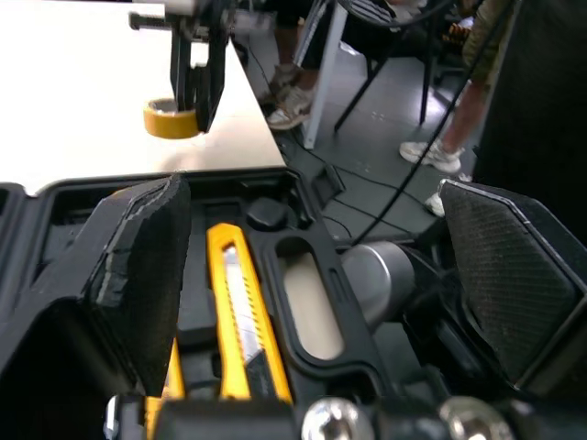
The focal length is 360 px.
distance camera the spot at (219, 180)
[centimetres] Estimated at 25.2 centimetres.
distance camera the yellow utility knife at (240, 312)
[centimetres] Estimated at 19.9 centimetres.
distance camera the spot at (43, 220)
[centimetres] Estimated at 22.2 centimetres.
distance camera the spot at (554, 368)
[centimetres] Estimated at 6.1 centimetres.
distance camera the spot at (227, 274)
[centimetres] Estimated at 21.5 centimetres.
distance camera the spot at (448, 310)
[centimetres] Estimated at 34.4 centimetres.
